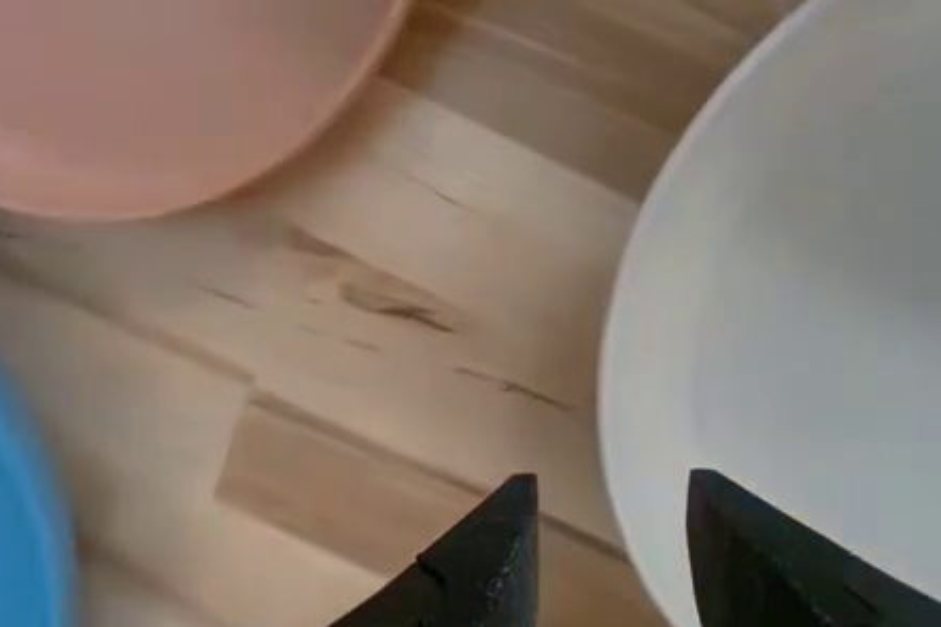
The gripper should point straight at the pink plate near (96, 109). How far must it move in each in-plane direction? Answer in a sentence.
For a straight-on approach to the pink plate near (96, 109), shift the end effector 130 millimeters left and 60 millimeters up.
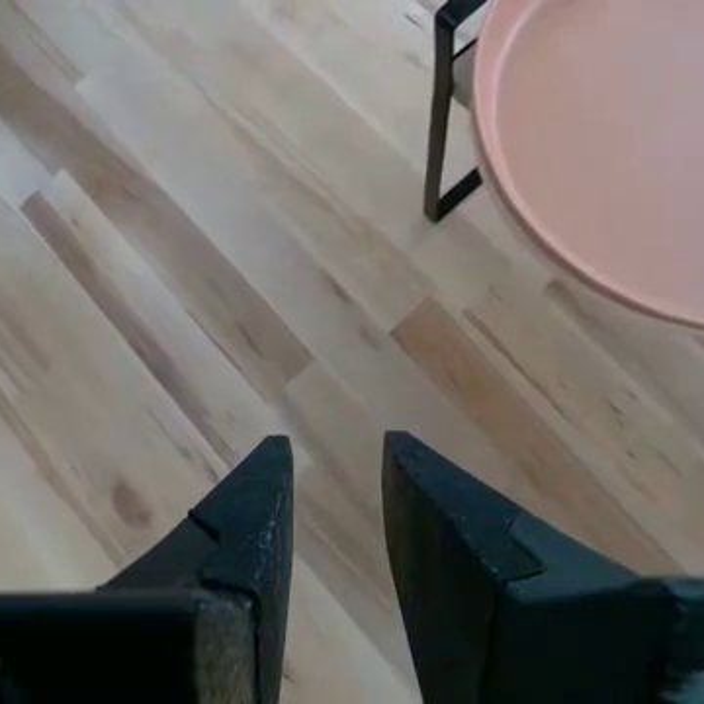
The gripper should point straight at the pink plate near (685, 118). How far must it move in each in-plane direction? Answer in a sentence.
For a straight-on approach to the pink plate near (685, 118), shift the end effector 157 millimeters right and 55 millimeters up.
